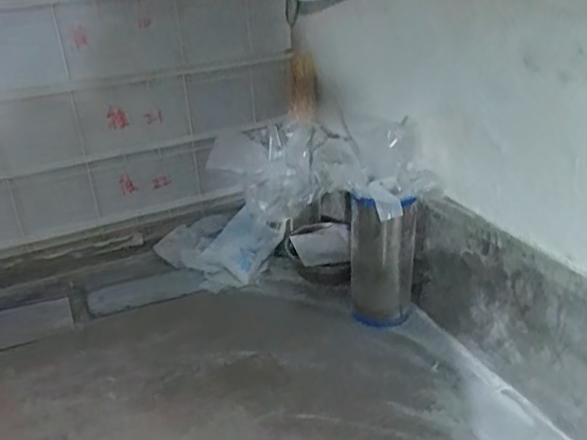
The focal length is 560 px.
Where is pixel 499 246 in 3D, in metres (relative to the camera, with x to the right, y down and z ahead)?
(0.256, 0.032, 0.703)

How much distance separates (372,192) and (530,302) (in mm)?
241

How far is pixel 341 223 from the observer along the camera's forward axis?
38.96 inches

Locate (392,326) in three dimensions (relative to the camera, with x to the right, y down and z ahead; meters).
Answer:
(0.148, 0.160, 0.847)

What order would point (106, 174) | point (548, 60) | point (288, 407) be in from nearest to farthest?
point (548, 60) → point (288, 407) → point (106, 174)

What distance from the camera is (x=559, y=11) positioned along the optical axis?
55.6cm

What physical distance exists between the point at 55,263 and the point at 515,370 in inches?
27.76

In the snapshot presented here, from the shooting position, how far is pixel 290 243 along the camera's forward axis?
0.97 meters

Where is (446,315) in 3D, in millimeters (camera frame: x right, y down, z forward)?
(223, 139, 825)

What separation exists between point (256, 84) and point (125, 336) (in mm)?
468

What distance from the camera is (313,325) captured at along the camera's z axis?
2.684 feet

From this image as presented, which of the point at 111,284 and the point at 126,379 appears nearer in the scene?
the point at 126,379

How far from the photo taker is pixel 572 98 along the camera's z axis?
575 mm

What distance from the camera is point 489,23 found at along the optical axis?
638 mm

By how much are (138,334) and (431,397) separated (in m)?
0.41

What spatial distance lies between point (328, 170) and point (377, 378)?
0.30 metres

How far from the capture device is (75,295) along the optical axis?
90.7 centimetres

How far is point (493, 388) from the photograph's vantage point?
73.6 cm

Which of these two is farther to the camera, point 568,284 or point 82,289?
point 82,289

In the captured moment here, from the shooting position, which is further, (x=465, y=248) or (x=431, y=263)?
(x=431, y=263)

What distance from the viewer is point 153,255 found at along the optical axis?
0.99 m

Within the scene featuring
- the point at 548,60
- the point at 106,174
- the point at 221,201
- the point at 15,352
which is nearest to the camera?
the point at 548,60

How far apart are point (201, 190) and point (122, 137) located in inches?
6.39
